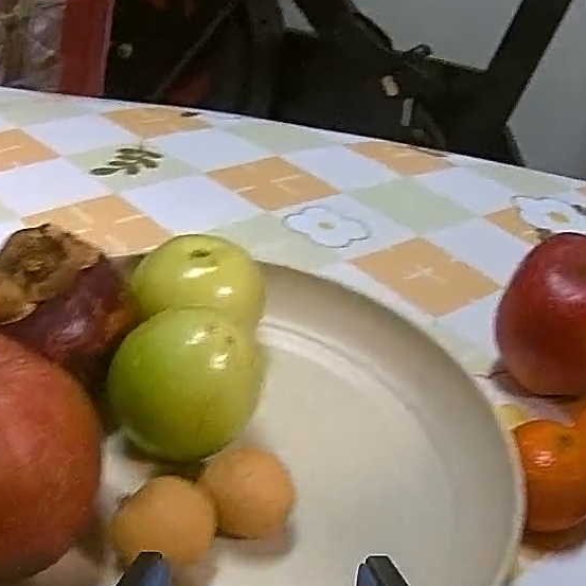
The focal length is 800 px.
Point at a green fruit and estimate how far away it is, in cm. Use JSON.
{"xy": [182, 388], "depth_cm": 22.3}
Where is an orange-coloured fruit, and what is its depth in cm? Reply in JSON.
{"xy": [560, 460], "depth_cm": 23.8}
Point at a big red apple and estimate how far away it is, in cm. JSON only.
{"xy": [571, 325], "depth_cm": 27.4}
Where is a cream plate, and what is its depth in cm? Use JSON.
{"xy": [401, 460], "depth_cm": 26.3}
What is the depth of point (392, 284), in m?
0.360
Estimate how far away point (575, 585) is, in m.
0.236
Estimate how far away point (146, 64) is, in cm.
122.4
